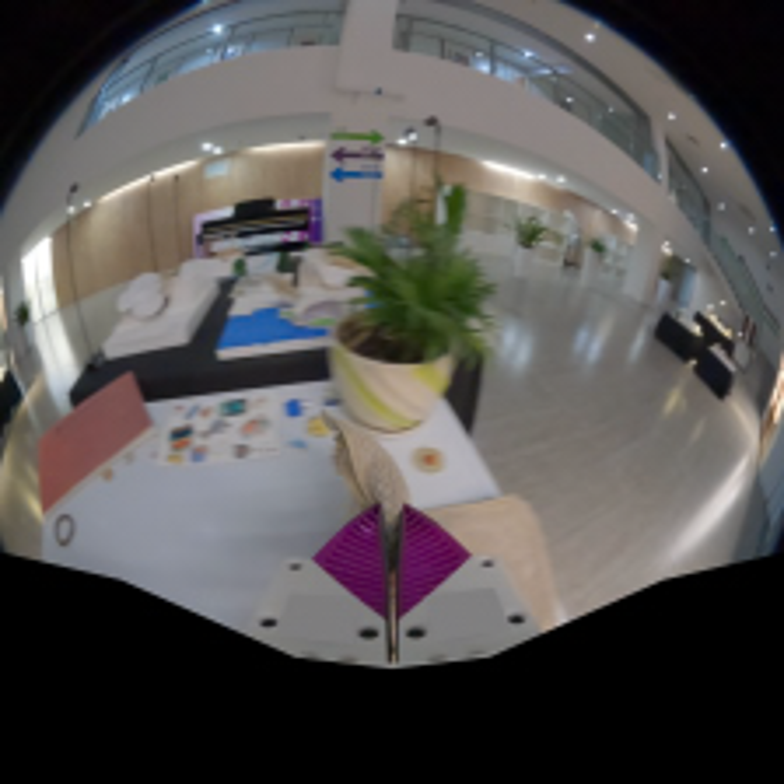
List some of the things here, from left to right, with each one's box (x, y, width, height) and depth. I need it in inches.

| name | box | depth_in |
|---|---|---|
| white pillow | [130, 290, 34, 28] | 26.2 |
| colorful sticker sheet | [158, 388, 122, 78] | 17.6 |
| blue mat | [217, 308, 112, 42] | 28.1 |
| potted green plant | [329, 186, 165, 248] | 17.0 |
| round wooden coaster | [413, 448, 31, 24] | 17.2 |
| potted green plant | [511, 217, 42, 59] | 162.3 |
| potted green plant | [581, 238, 25, 42] | 190.0 |

